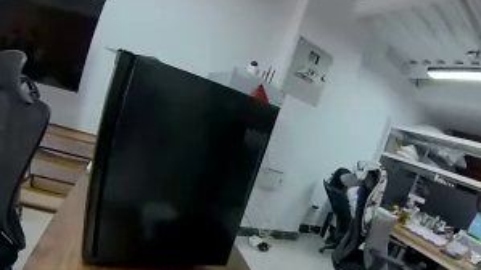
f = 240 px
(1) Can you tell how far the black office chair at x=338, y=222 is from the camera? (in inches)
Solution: about 102.1 inches
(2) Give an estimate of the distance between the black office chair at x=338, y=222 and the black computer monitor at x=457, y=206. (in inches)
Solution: about 49.6 inches
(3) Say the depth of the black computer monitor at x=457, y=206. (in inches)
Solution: about 79.9 inches
